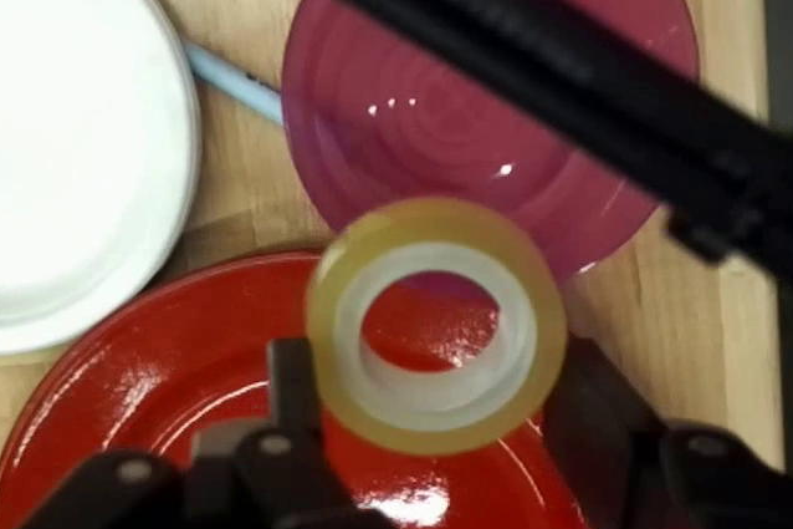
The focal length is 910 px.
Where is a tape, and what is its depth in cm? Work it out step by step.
Position in the image: (439, 407)
Edge pixels: (410, 200), (462, 451)
Apparent size = sqrt((462 - 410)^2 + (451 - 200)^2) = 256 px
Actual size ≈ 5.0 cm
Distance from the camera = focal length * actual size / apparent size = 910 * 5.0 / 256 = 17.8 cm
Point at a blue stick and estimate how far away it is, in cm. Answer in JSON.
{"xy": [235, 86], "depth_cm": 31.7}
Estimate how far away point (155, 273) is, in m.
0.341
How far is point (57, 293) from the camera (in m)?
0.329
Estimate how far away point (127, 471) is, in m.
0.115
